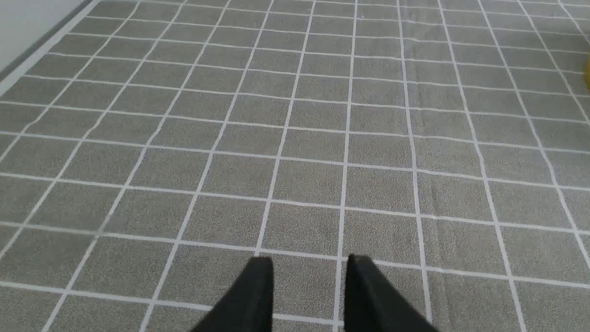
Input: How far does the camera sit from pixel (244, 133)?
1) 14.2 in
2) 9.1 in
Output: 1) 14.2 in
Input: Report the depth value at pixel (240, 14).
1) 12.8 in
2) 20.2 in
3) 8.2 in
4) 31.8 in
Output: 2) 20.2 in
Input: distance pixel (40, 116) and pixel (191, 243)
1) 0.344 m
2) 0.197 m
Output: 2) 0.197 m
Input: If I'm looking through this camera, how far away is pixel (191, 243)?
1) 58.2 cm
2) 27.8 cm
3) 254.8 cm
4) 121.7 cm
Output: 2) 27.8 cm
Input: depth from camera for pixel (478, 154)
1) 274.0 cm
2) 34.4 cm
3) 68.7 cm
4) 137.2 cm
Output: 2) 34.4 cm
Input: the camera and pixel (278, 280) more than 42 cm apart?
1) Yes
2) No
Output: 2) No
